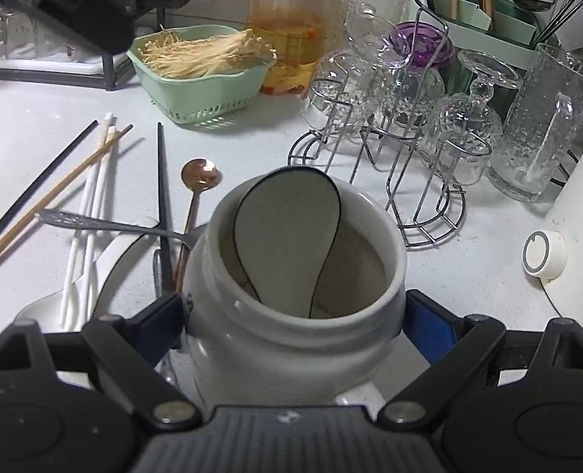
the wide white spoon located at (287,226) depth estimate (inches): 5
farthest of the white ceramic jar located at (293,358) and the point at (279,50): point at (279,50)
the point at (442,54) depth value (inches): 11
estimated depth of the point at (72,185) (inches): 12
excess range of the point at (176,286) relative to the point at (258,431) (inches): 8
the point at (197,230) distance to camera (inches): 11
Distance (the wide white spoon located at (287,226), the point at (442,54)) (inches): 10
